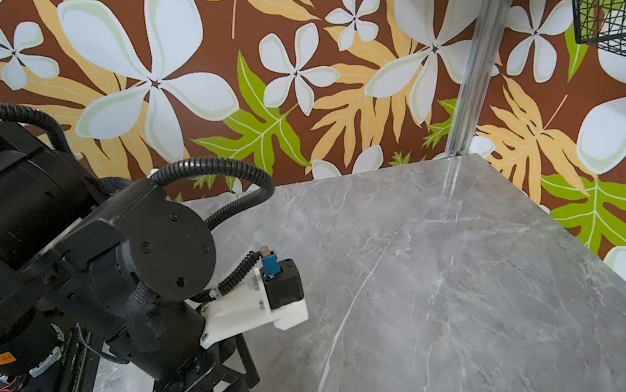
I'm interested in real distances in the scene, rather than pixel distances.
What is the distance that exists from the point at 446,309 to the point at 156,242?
0.384 m

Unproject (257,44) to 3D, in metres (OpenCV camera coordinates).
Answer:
(-0.089, -0.226, 0.585)

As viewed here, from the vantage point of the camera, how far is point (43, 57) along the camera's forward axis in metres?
0.511

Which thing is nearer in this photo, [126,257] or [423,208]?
[126,257]

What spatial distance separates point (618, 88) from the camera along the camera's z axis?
1.592 ft

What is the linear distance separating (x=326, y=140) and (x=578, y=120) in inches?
16.48

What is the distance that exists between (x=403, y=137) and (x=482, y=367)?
488 mm

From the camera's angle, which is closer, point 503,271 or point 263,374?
point 263,374

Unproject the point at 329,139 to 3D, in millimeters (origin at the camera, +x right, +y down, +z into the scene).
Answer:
(35, -104, 718)

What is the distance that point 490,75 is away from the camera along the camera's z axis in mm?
706

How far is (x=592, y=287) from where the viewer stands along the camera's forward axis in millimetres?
470

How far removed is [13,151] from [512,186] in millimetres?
720

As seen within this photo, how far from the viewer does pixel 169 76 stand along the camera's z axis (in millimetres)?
571

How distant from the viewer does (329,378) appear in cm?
37.8

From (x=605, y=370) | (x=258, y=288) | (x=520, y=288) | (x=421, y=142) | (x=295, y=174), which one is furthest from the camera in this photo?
(x=421, y=142)

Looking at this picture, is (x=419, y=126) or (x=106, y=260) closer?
(x=106, y=260)

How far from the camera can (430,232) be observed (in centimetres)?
56.5

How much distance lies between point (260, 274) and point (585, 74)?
21.87 inches

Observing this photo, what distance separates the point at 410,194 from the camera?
2.121 feet

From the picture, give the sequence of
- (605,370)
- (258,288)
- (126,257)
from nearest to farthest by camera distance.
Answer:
1. (126,257)
2. (258,288)
3. (605,370)

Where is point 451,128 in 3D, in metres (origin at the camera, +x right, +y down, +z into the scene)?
(0.308, -0.137, 0.786)

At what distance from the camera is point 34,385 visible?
0.368 meters

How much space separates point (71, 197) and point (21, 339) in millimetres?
236
